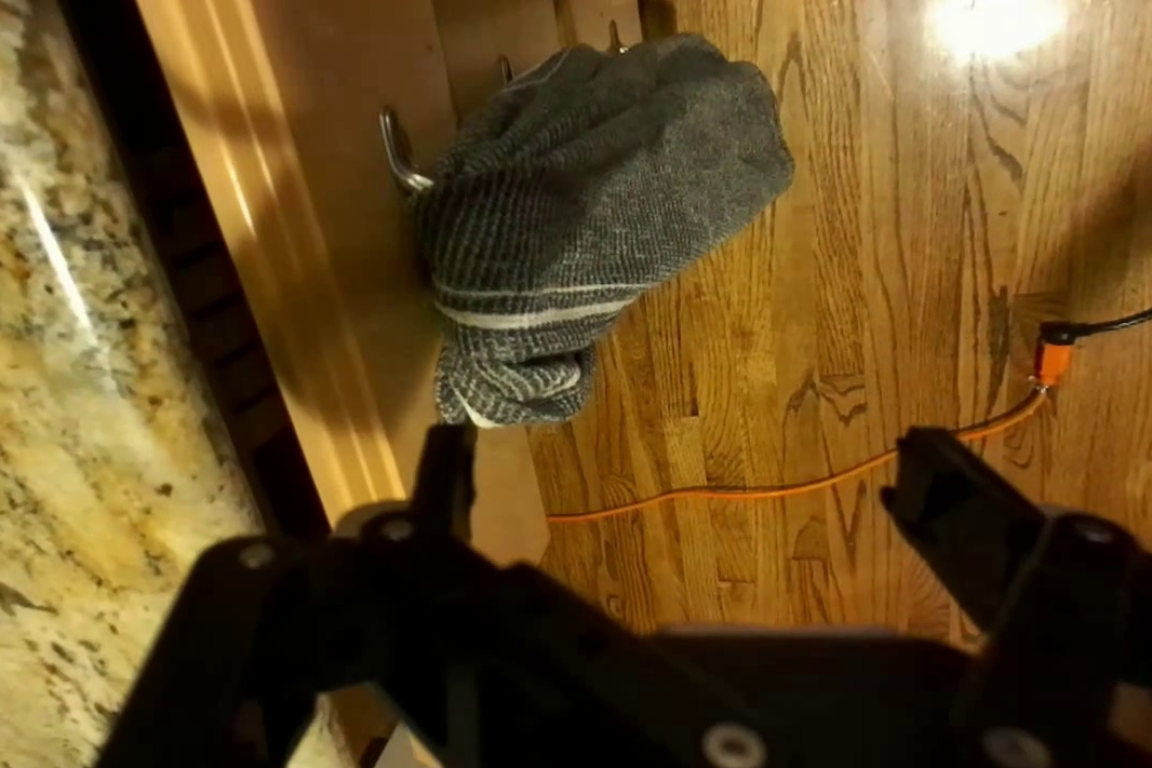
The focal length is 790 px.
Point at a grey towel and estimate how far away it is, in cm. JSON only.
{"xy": [617, 163], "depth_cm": 33.8}
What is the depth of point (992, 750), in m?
0.069
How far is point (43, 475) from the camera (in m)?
0.206
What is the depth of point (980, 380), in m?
1.046
